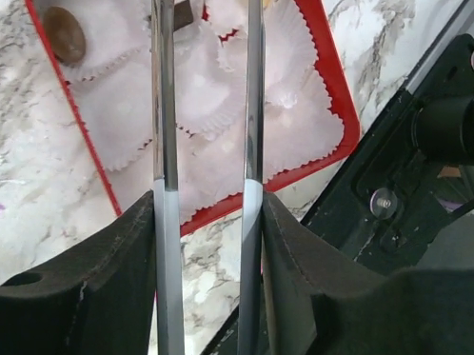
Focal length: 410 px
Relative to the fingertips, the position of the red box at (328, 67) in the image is higher.
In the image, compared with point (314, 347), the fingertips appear higher.
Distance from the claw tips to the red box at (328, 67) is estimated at 200 millimeters.
